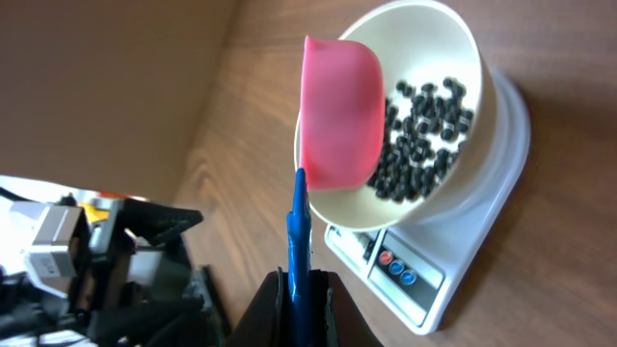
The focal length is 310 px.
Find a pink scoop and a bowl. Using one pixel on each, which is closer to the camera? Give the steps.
Pink scoop: pixel (341, 97), depth: about 12.6 cm
Bowl: pixel (415, 32), depth: about 23.2 cm
Depths: 12.6 < 23.2
Closer: pink scoop
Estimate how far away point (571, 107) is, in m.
0.212
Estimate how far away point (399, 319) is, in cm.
28.8
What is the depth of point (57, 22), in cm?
71.0
